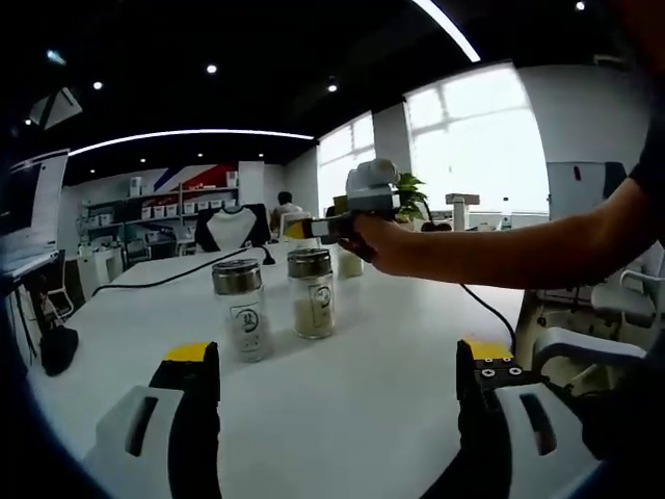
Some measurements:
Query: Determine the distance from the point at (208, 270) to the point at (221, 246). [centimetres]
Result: 64.0 cm.
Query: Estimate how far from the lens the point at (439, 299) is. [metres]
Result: 0.288 m.
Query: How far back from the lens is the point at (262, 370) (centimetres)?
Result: 15.6 cm.
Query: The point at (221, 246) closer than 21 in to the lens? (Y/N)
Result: N.
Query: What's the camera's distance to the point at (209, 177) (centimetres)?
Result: 429.7 cm.
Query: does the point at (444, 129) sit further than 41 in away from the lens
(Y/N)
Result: Y.
